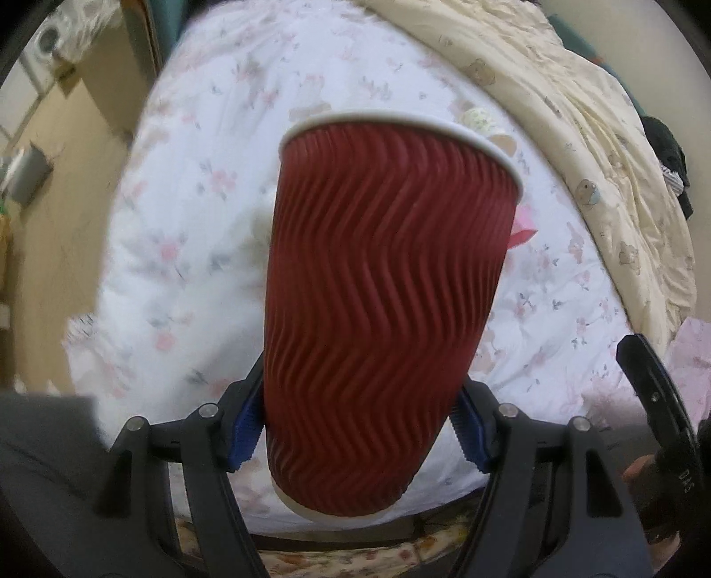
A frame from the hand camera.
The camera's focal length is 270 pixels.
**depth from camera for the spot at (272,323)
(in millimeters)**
Roughly 75 millimeters.

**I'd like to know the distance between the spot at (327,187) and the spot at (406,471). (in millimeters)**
Somewhere around 92 millimeters.

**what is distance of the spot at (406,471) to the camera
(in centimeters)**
Somewhere near 7.8 centimeters.

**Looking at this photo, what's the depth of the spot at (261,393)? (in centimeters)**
Depth: 8.8 centimeters.

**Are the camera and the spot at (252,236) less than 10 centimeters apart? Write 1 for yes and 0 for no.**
0

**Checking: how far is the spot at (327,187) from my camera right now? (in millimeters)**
Around 59 millimeters.

